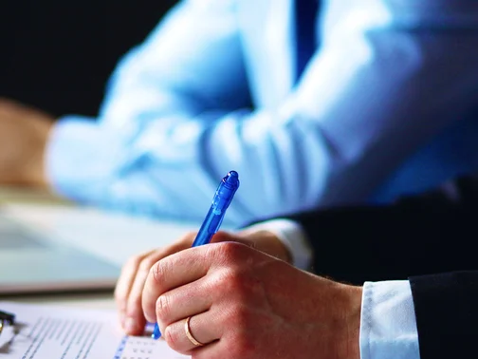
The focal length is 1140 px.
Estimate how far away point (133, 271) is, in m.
0.871
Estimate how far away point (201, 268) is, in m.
0.784
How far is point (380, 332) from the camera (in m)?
0.766
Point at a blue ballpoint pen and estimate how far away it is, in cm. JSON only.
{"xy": [212, 218], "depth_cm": 80.7}
